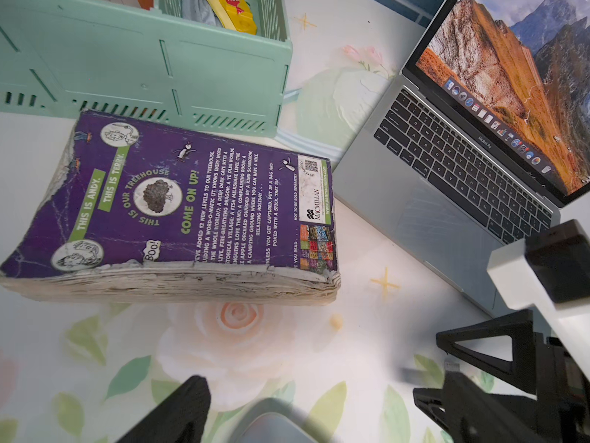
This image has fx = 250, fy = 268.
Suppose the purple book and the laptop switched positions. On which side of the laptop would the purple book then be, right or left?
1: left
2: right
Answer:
2
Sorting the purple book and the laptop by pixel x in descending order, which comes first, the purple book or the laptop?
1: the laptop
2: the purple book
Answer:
1
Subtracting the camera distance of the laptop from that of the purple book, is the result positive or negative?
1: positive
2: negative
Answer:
2
